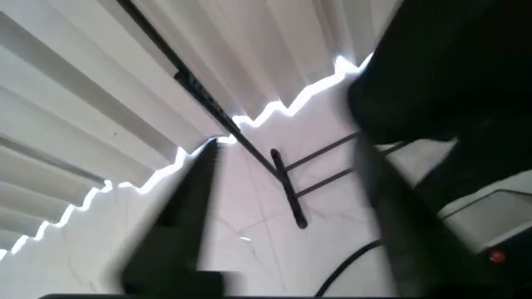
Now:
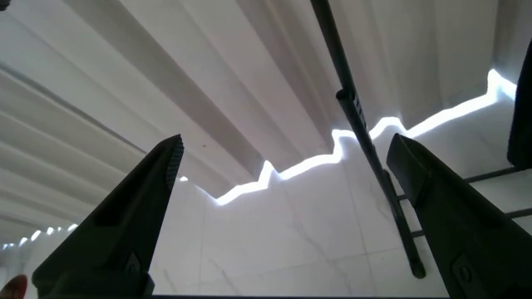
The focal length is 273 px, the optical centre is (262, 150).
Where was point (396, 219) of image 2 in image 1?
[284, 186]
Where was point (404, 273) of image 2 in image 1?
[292, 228]
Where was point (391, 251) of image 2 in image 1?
[283, 209]
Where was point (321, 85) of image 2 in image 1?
[209, 81]
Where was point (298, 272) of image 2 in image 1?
[212, 246]
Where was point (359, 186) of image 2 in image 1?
[256, 163]
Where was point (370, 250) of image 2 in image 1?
[268, 213]
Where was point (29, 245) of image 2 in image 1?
out of view
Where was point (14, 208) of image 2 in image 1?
out of view
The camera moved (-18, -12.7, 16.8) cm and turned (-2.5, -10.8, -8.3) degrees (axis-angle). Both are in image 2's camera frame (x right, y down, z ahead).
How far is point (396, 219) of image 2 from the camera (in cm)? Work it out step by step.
Same point in image 1: (284, 186)
Lens distortion: small
Without the rotation = (284, 186) rotated by (2.5, 10.8, 8.3) degrees = (332, 182)
Shift in x = 332 - 396 = -64 px
Pixels from centre = 332 - 262 = 70 px
Depth = (focal length × move right - pixels from centre × move ahead) / shift = (273 × (-18) - 70 × 16.8) / (-64) = (-4914 - 1176) / (-64) = -6090 / (-64) = 95.2 cm
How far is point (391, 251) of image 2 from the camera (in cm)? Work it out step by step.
Same point in image 1: (283, 209)
Lens distortion: small
Without the rotation = (283, 209) rotated by (2.5, 10.8, 8.3) degrees = (327, 204)
Shift in x = 327 - 391 = -64 px
Pixels from centre = 327 - 262 = 65 px
Depth = (focal length × move right - pixels from centre × move ahead) / shift = (273 × (-18) - 65 × 16.8) / (-64) = (-4914 - 1092) / (-64) = -6006 / (-64) = 93.8 cm
